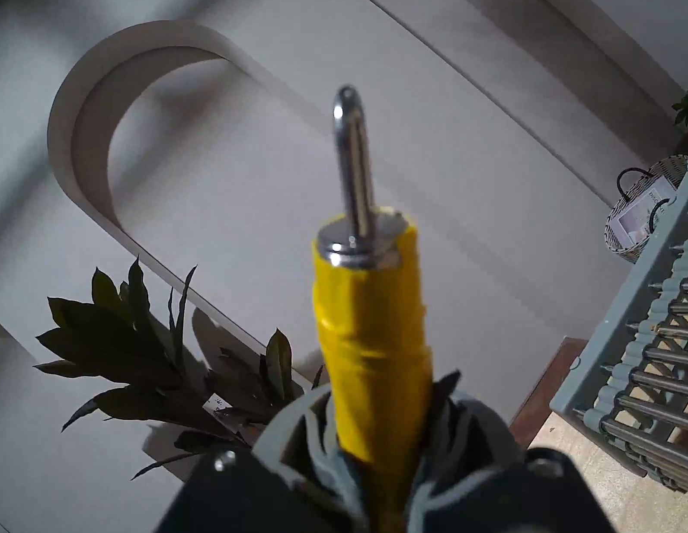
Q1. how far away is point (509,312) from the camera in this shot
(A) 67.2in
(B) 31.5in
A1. A

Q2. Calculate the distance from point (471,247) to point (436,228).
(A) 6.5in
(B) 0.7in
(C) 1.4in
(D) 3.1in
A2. A

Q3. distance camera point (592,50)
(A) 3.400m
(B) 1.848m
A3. B

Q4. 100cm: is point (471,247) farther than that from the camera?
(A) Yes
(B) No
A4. A

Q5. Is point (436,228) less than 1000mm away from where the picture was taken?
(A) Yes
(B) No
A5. B

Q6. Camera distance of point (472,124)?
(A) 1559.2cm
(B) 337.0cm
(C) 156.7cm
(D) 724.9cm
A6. C

